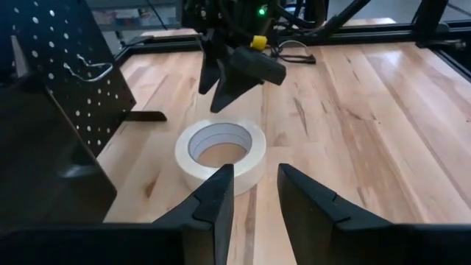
how far sideways is the white tape roll from the tool tip
Give it in cm. Answer: Left: 4.2 cm.
how far ahead along the gripper direction is the white tape roll
Give it in cm. Answer: 22.4 cm.
